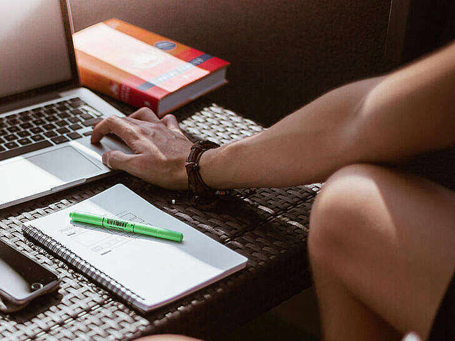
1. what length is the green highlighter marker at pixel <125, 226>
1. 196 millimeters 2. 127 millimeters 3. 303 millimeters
2.
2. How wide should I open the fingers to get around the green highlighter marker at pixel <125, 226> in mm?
11 millimeters
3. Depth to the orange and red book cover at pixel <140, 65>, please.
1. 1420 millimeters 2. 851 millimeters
1.
